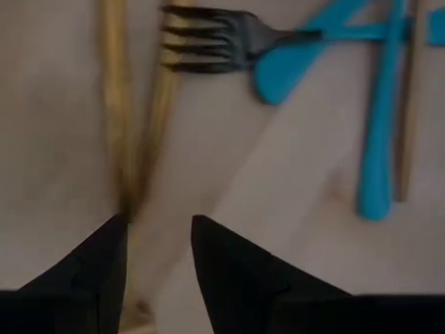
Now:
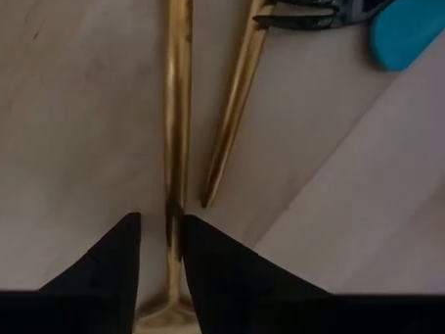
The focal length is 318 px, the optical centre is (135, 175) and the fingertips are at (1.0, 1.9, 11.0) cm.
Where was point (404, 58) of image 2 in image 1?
[280, 94]
